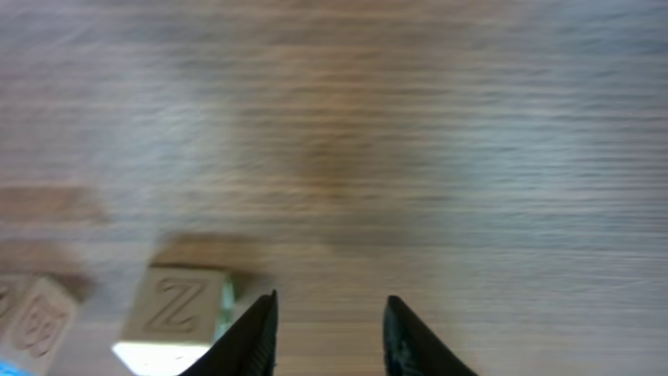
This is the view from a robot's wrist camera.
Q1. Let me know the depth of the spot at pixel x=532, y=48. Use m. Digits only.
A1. 0.071

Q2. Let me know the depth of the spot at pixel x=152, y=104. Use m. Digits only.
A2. 0.079

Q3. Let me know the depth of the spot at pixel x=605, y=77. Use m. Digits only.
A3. 0.076

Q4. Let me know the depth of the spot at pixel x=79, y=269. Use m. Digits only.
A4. 0.127

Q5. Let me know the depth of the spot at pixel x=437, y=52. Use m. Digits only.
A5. 0.071

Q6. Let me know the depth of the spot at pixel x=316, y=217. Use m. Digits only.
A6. 0.108

